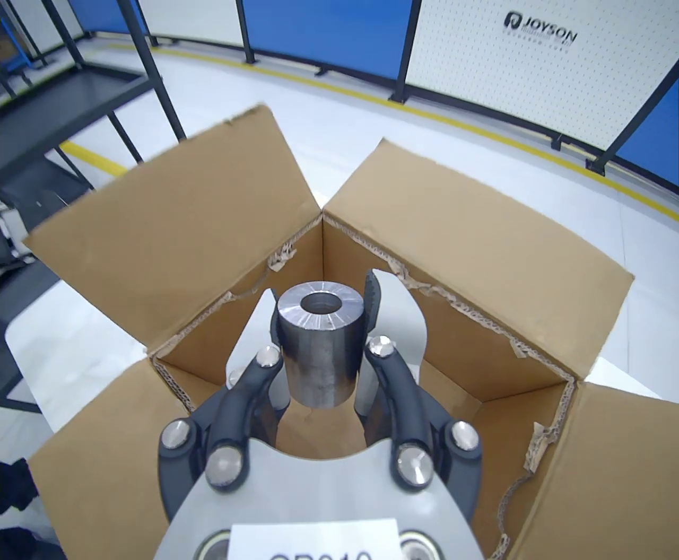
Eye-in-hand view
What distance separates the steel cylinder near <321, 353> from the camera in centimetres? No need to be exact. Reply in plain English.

Close to 10 centimetres.

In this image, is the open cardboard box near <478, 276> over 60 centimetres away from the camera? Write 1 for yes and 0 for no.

0

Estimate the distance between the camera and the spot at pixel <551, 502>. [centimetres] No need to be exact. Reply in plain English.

Depth: 15 centimetres.

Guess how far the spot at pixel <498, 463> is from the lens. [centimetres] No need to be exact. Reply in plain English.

About 22 centimetres from the camera.

